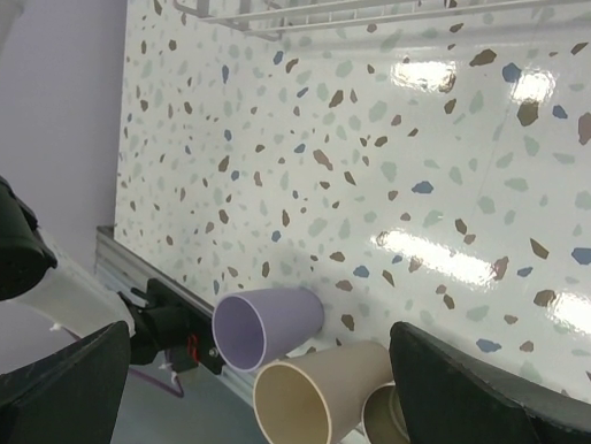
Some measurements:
- the dish rack at (x=250, y=17) lateral side vs the fingertips: Left.
- forward gap from the gripper tips along the gripper's axis to the larger beige cup at (x=289, y=397): 102 mm.
- required lateral move for the larger beige cup at (x=289, y=397): Right.
- remaining stroke from the jaw tips to the dish rack at (x=250, y=17): 398 mm.
